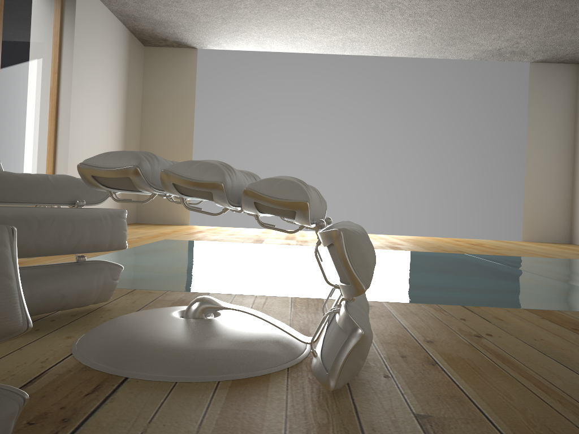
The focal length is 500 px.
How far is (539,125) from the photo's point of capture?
683 cm

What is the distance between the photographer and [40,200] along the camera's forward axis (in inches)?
53.1

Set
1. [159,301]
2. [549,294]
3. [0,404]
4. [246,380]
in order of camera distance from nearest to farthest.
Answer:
[0,404]
[246,380]
[159,301]
[549,294]

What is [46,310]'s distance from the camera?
1.32 m

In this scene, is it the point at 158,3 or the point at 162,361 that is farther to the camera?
the point at 158,3

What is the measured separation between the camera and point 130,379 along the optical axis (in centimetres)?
93

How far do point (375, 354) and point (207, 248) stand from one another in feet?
8.49

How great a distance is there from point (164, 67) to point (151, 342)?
21.2 ft

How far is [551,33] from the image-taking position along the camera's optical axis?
5742mm

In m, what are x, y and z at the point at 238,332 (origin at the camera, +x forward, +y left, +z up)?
(1.09, 0.11, -0.29)

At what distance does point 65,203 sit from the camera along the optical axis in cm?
142

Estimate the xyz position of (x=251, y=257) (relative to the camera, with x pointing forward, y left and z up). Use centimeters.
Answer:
(315, 24, -35)

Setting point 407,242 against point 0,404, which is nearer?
point 0,404

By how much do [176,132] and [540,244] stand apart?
16.4ft

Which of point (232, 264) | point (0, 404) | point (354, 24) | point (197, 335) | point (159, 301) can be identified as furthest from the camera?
point (354, 24)

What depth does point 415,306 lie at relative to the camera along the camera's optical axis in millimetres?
1776

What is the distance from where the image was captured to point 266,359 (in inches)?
40.4

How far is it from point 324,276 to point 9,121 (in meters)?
3.98

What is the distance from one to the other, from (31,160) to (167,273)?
285 centimetres

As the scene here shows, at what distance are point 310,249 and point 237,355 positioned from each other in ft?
9.67

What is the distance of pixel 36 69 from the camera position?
4459 mm

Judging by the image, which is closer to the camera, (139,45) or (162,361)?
(162,361)

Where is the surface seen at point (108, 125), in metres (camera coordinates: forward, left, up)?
(5.79, 2.09, 0.89)
